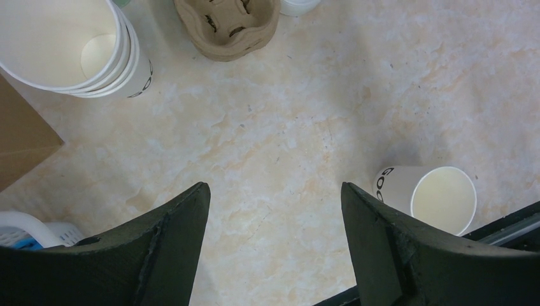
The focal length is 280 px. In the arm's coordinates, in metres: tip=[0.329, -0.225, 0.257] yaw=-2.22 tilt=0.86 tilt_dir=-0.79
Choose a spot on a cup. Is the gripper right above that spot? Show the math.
Cup: pixel (432, 194)
Spot straight below the gripper: (245, 163)
Gap right in the picture ≈ 0.255 m
Gap up in the picture ≈ -0.041 m
Picture right, in the arm's axes = (cos(yaw), sin(yaw)) = (cos(-2.22), sin(-2.22)) = (-0.605, -0.797)
Picture up, in the arm's axes = (-sin(yaw), cos(yaw)) = (0.797, -0.605)
Move = gap right × picture right + gap up × picture up = 0.255 × (-0.605, -0.797) + (-0.041) × (0.797, -0.605) = (-0.187, -0.178) m
Goal = tip + move = (0.329, -0.225) + (-0.187, -0.178) = (0.142, -0.403) m
Length of the move = √((-0.187)² + (-0.178)²) = 0.258 m
Lined up (within 0.02 m)? 0.258 ≥ 0.02, so no
